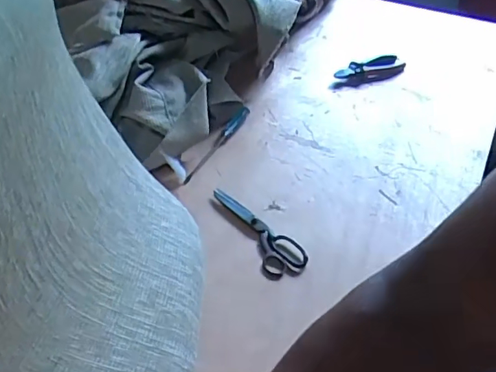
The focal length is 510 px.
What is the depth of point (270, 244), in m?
0.789
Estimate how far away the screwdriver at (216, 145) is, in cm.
93.4
